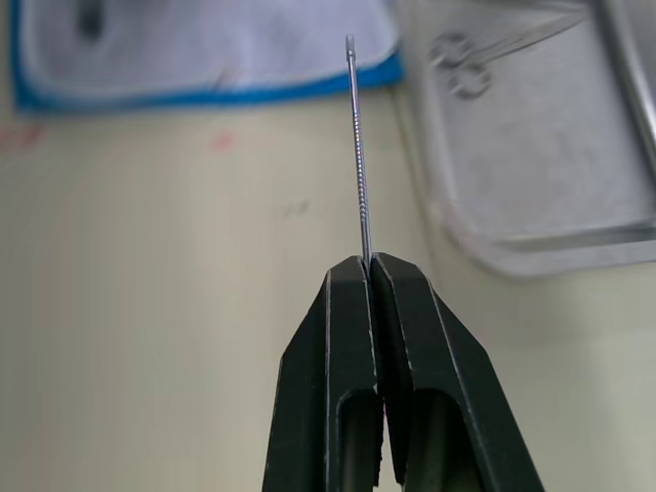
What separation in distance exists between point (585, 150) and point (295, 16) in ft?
0.659

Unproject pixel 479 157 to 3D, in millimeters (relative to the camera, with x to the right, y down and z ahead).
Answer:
(90, -50, 237)

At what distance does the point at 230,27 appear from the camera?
0.208 meters

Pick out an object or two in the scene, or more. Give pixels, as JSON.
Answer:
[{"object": "fine ridged metal tweezer", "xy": [358, 154]}]

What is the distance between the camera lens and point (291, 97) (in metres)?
0.209

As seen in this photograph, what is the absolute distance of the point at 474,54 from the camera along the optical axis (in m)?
0.253

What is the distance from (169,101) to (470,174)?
0.546ft

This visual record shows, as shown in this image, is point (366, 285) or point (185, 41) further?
point (185, 41)

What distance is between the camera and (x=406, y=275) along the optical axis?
77 mm

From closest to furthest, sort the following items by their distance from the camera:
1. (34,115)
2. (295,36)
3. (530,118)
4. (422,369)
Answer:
1. (422,369)
2. (34,115)
3. (295,36)
4. (530,118)

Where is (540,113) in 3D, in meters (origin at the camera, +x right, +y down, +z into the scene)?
(0.138, -0.083, 0.257)

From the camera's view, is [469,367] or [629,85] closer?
[469,367]

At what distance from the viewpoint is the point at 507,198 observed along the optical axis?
0.236 m

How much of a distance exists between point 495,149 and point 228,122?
15.7 cm

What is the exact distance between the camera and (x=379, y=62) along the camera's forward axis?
0.220 m

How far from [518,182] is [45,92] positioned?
25.0 centimetres

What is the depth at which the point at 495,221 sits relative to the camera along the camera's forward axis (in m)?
0.229

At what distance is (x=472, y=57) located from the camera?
0.252 m
